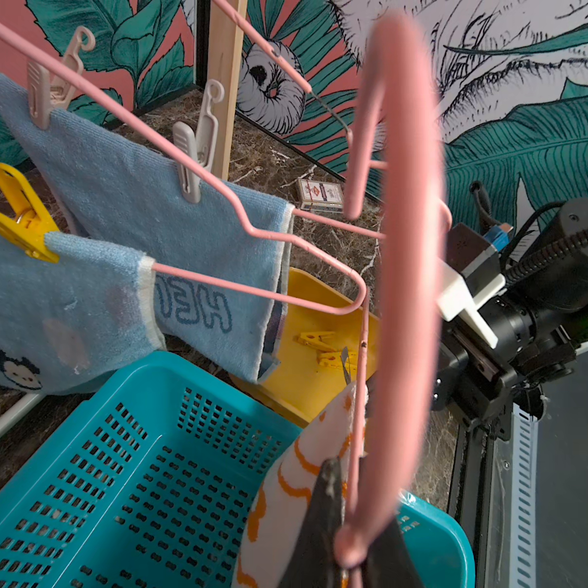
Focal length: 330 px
**tool tip to the yellow clothespin seen at (25, 229), in tool frame
Measure in centimeters. No need to be exact. Tell me briefly.**
Go 15 cm to the left, 4 cm up and 9 cm forward.

